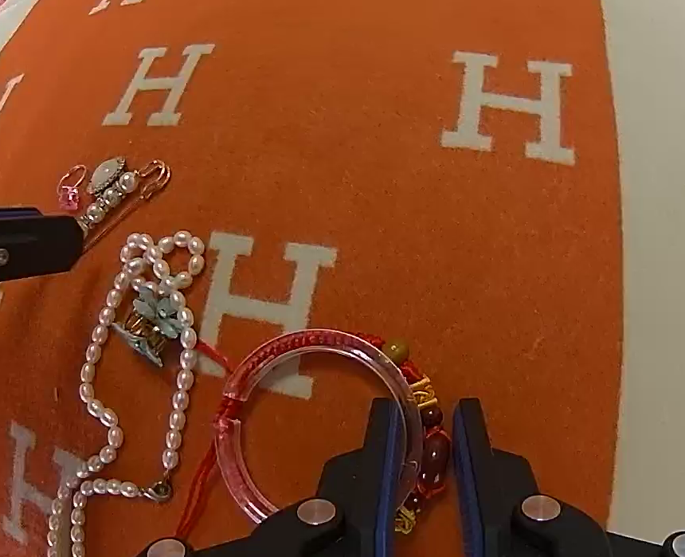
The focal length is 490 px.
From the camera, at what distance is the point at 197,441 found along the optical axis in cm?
13.6

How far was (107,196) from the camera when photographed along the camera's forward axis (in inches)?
6.81

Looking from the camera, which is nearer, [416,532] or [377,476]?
[377,476]

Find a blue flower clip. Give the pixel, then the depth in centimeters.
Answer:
[158,316], 15.1 centimeters

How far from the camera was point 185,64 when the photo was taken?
0.193 m

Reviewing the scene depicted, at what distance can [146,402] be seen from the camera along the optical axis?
0.144m

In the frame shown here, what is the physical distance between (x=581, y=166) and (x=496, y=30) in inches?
2.68

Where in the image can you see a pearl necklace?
[103,325]

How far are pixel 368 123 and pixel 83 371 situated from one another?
0.128 m

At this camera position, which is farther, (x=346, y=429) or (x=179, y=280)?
(x=179, y=280)

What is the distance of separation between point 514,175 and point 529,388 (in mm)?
65

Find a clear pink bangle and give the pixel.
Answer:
(240, 468)

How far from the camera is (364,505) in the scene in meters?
0.081

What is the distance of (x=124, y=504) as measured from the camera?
0.441ft

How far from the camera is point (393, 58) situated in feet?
0.557

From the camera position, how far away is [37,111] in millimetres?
213

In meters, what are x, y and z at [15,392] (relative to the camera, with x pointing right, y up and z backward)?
(-0.129, -0.041, -0.158)

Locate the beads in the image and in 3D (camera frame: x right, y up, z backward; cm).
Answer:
(435, 459), at (2.3, -4.6, -11.8)

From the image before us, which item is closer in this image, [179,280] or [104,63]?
[179,280]

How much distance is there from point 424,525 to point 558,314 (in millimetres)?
68

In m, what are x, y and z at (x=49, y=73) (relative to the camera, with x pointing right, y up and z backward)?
(-0.168, 0.113, -0.223)
